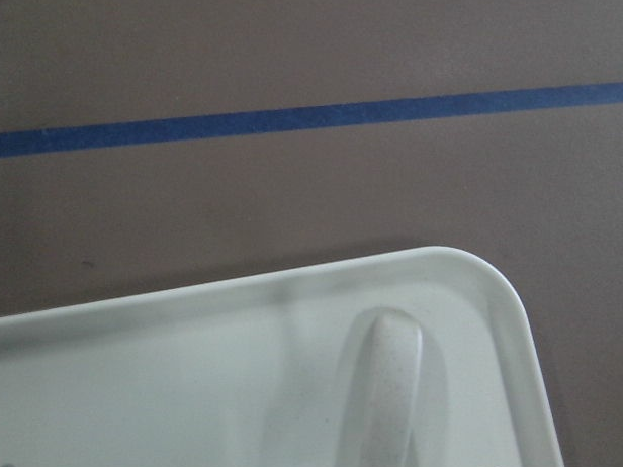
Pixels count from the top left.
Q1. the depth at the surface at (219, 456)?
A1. The camera is 16.4 cm from the surface at (219, 456).

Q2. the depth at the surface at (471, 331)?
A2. The camera is 18.1 cm from the surface at (471, 331).

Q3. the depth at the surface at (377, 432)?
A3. The camera is 16.9 cm from the surface at (377, 432).

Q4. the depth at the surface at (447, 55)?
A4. The camera is 20.6 cm from the surface at (447, 55).

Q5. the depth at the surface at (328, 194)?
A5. The camera is 18.9 cm from the surface at (328, 194).

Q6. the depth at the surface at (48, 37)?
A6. The camera is 19.2 cm from the surface at (48, 37).

